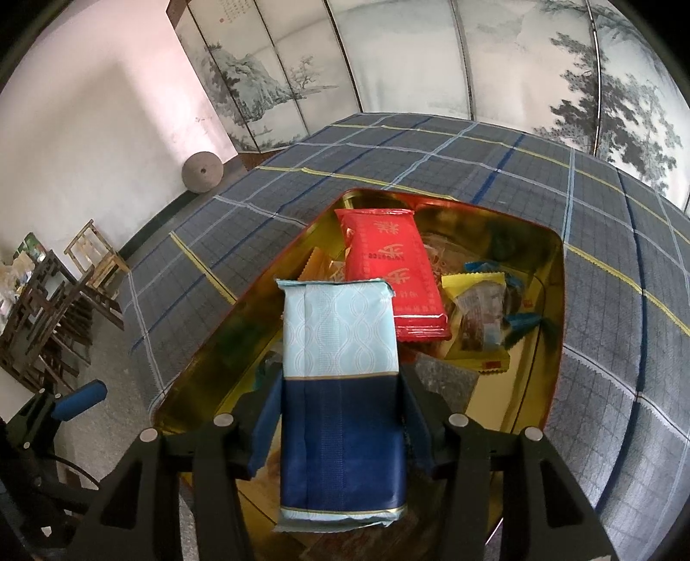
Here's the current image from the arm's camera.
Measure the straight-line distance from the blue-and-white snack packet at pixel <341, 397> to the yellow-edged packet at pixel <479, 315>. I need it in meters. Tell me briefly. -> Just about 0.090 meters.
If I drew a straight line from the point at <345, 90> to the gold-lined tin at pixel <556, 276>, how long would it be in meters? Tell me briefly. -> They're about 1.256 meters apart.
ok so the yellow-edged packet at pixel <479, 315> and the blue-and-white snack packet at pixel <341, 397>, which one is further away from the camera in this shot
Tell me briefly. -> The yellow-edged packet sits farther back.
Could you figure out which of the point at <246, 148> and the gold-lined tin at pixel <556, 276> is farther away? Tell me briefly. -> The point at <246, 148> is farther.
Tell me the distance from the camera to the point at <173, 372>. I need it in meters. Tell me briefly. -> Looks like 0.200 meters.
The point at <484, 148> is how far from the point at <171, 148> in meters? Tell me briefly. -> I'd say 2.994 meters.
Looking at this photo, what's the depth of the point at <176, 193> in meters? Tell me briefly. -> The point at <176, 193> sits about 2.370 meters away.
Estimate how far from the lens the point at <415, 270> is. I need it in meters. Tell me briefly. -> 0.151 meters or so.
